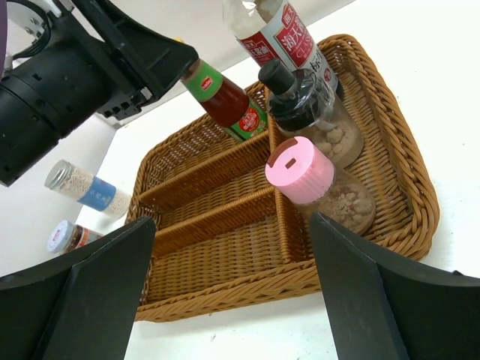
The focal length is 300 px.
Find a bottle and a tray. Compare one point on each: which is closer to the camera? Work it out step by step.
Bottle: pixel (298, 170), depth ≈ 22.4 cm
Tray: pixel (232, 244), depth ≈ 37.7 cm
Depths: 22.4 < 37.7
Closer to the camera: bottle
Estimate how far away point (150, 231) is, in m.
0.142
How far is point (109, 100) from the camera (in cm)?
25.6
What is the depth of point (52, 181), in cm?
51.8
